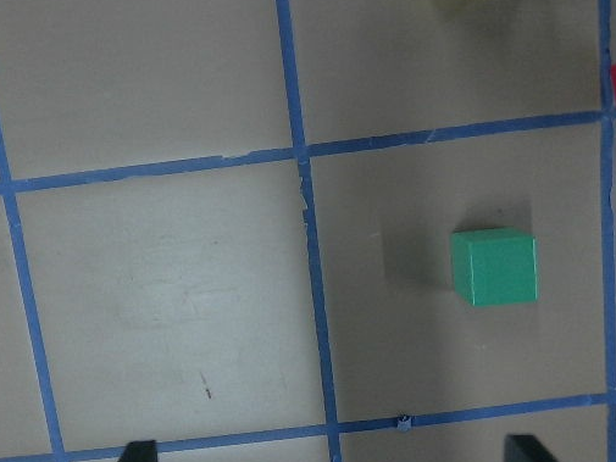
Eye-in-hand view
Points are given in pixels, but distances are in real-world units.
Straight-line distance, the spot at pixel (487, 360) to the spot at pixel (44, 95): 0.421 m.
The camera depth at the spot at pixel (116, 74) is 0.438 m.
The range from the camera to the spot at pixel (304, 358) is 0.478 m.
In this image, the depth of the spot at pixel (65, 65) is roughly 0.436 m.
